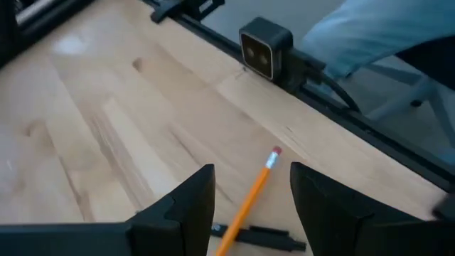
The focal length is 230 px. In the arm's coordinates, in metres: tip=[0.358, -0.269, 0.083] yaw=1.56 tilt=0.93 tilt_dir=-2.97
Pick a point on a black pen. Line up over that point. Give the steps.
Black pen: pixel (259, 232)
Where the gripper would land: (268, 210)
Offset right in the image ≈ -0.008 m
Offset up in the image ≈ -0.016 m
Image right, in the arm's axes = (cos(yaw), sin(yaw)) = (cos(1.56), sin(1.56)) = (0.011, 1.000)
Image up, in the arm's axes = (-sin(yaw), cos(yaw)) = (-1.000, 0.011)
Move = offset right × image right + offset up × image up = -0.008 × (0.011, 1.000) + (-0.016) × (-1.000, 0.011) = (0.016, -0.008) m
New position = tip + move = (0.358, -0.269) + (0.016, -0.008) = (0.374, -0.277) m
Length of the move = √(0.016² + (-0.008)²) = 0.018 m
Lined up to begin with (within 0.02 m)? 0.018 < 0.02, so yes
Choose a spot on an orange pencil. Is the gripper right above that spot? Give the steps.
Orange pencil: pixel (248, 199)
Where the gripper would land: (268, 210)
Offset right in the image ≈ -0.015 m
Offset up in the image ≈ 0.008 m
Image right, in the arm's axes = (cos(yaw), sin(yaw)) = (cos(1.56), sin(1.56)) = (0.011, 1.000)
Image up, in the arm's axes = (-sin(yaw), cos(yaw)) = (-1.000, 0.011)
Move = offset right × image right + offset up × image up = -0.015 × (0.011, 1.000) + 0.008 × (-1.000, 0.011) = (-0.008, -0.015) m
New position = tip + move = (0.358, -0.269) + (-0.008, -0.015) = (0.350, -0.284) m
Length of the move = √((-0.008)² + (-0.015)²) = 0.017 m
Lined up (within 0.02 m)? 0.017 < 0.02, so yes
